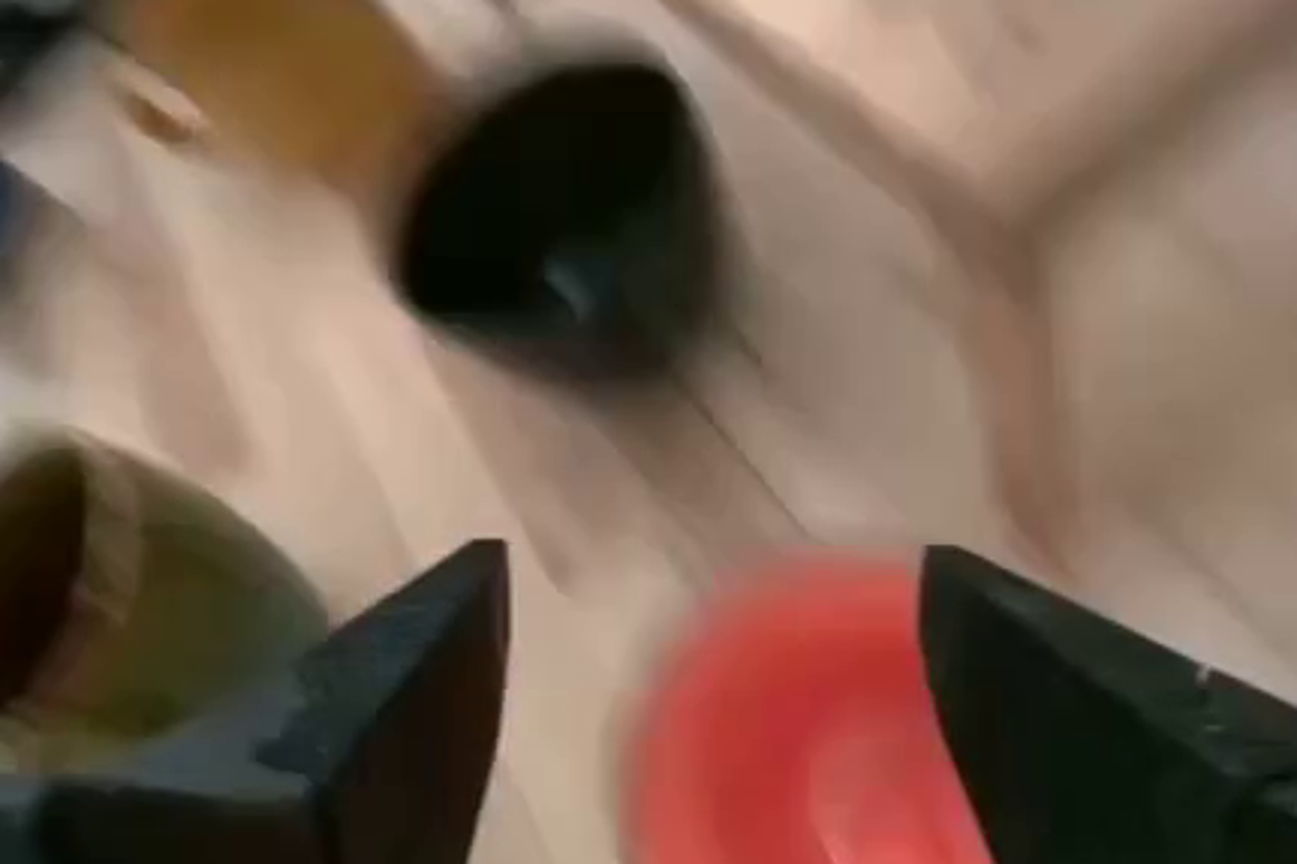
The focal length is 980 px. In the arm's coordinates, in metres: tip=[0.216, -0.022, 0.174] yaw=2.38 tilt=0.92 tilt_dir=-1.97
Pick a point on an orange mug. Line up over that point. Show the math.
Orange mug: at (281, 40)
Spot straight below the gripper: (966, 782)
Offset right in the picture ~ -0.225 m
Offset up in the picture ~ 0.302 m
Picture right, in the arm's axes = (cos(yaw), sin(yaw)) = (cos(2.38), sin(2.38)) = (-0.724, 0.690)
Picture up, in the arm's axes = (-sin(yaw), cos(yaw)) = (-0.690, -0.724)
Move = offset right * picture right + offset up * picture up = -0.225 * (-0.724, 0.690) + 0.302 * (-0.690, -0.724) = (-0.045, -0.374) m
Target = tip + move = (0.216, -0.022) + (-0.045, -0.374) = (0.171, -0.396) m
Length of the move = sqrt((-0.045)**2 + (-0.374)**2) = 0.377 m
Already lined up (within 0.02 m)? 0.377 >= 0.02, so no
